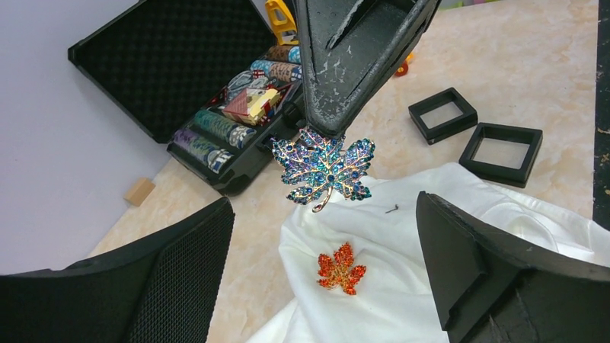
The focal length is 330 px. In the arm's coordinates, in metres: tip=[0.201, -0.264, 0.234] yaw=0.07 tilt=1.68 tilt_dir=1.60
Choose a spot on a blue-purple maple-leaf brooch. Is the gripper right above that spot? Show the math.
Blue-purple maple-leaf brooch: at (330, 168)
Spot straight below the gripper: (328, 202)
Gap right in the image ≈ 0.011 m
Gap up in the image ≈ -0.004 m
Image right, in the arm's axes = (cos(yaw), sin(yaw)) = (cos(0.07), sin(0.07)) = (0.998, 0.070)
Image up, in the arm's axes = (-sin(yaw), cos(yaw)) = (-0.070, 0.998)
Move = gap right · image right + gap up · image up = 0.011 · (0.998, 0.070) + (-0.004) · (-0.070, 0.998) = (0.011, -0.003) m
Goal = tip + move = (0.201, -0.264) + (0.011, -0.003) = (0.212, -0.267) m
Length of the move = √(0.011² + (-0.003)²) = 0.011 m
Lined up (within 0.02 m)? 0.011 < 0.02, so yes
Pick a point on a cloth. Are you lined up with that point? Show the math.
Cloth: at (386, 315)
Spot straight below the gripper: (328, 202)
Gap right in the image ≈ -0.027 m (as if seen from straight overhead; perspective puts the point's pixel right of the landing spot)
Gap up in the image ≈ 0.019 m (as if seen from straight overhead; perspective puts the point's pixel below the landing spot)
Image right, in the arm's axes = (cos(yaw), sin(yaw)) = (cos(0.07), sin(0.07)) = (0.998, 0.070)
Image up, in the arm's axes = (-sin(yaw), cos(yaw)) = (-0.070, 0.998)
Move = gap right · image right + gap up · image up = -0.027 · (0.998, 0.070) + 0.019 · (-0.070, 0.998) = (-0.028, 0.017) m
Goal = tip + move = (0.201, -0.264) + (-0.028, 0.017) = (0.173, -0.247) m
Length of the move = √((-0.028)² + 0.017²) = 0.033 m
Lined up (within 0.02 m)? 0.033 ≥ 0.02, so no
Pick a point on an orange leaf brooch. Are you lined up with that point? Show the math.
Orange leaf brooch: at (343, 277)
Spot straight below the gripper: (328, 202)
Gap right in the image ≈ -0.058 m (as if seen from straight overhead; perspective puts the point's pixel right of the landing spot)
Gap up in the image ≈ 0.052 m (as if seen from straight overhead; perspective puts the point's pixel below the landing spot)
Image right, in the arm's axes = (cos(yaw), sin(yaw)) = (cos(0.07), sin(0.07)) = (0.998, 0.070)
Image up, in the arm's axes = (-sin(yaw), cos(yaw)) = (-0.070, 0.998)
Move = gap right · image right + gap up · image up = -0.058 · (0.998, 0.070) + 0.052 · (-0.070, 0.998) = (-0.062, 0.048) m
Goal = tip + move = (0.201, -0.264) + (-0.062, 0.048) = (0.139, -0.216) m
Length of the move = √((-0.062)² + 0.048²) = 0.078 m
Lined up (within 0.02 m)? 0.078 ≥ 0.02, so no
